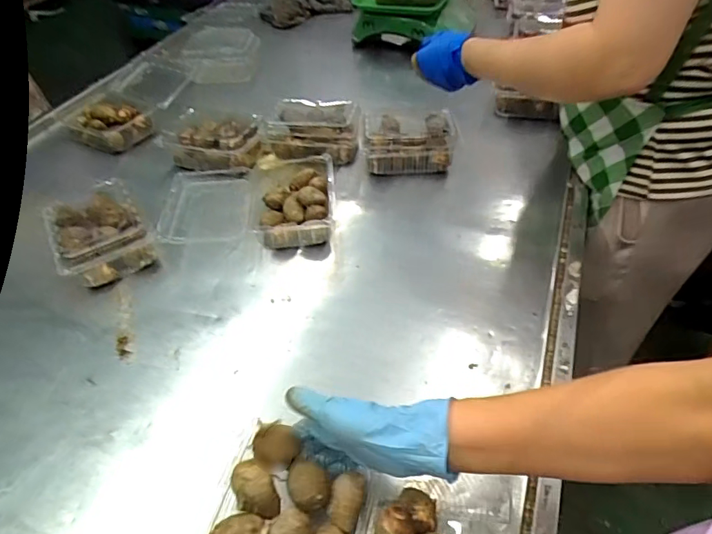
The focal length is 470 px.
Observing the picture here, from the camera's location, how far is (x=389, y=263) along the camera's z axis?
0.686m

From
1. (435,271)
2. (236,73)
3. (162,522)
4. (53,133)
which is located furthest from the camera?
(236,73)

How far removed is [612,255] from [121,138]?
89.6 centimetres

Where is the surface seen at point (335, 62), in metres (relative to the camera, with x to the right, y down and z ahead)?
(-0.052, -0.507, 1.169)

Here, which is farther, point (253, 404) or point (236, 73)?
point (236, 73)

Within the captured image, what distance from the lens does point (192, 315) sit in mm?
641

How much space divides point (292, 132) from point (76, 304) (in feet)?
1.426

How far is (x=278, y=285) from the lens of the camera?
2.217 feet

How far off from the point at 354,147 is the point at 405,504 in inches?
22.95

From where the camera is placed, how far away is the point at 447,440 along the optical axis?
368 mm

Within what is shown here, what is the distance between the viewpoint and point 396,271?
0.679 m

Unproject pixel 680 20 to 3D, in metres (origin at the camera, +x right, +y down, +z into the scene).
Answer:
(0.335, -0.254, 0.486)

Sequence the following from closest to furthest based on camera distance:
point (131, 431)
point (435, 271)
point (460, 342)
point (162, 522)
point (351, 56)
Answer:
point (162, 522) < point (131, 431) < point (460, 342) < point (435, 271) < point (351, 56)

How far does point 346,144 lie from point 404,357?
16.20 inches

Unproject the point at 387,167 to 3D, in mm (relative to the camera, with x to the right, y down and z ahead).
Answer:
(55, -176, 833)

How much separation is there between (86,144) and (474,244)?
0.755m

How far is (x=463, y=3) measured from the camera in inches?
48.13

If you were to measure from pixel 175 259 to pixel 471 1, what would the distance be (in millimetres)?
1057

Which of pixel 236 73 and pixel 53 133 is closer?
pixel 53 133

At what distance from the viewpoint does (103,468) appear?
1.631 feet

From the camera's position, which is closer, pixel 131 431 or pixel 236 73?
pixel 131 431

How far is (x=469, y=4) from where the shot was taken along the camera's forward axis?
1245mm

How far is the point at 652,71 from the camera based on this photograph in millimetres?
507
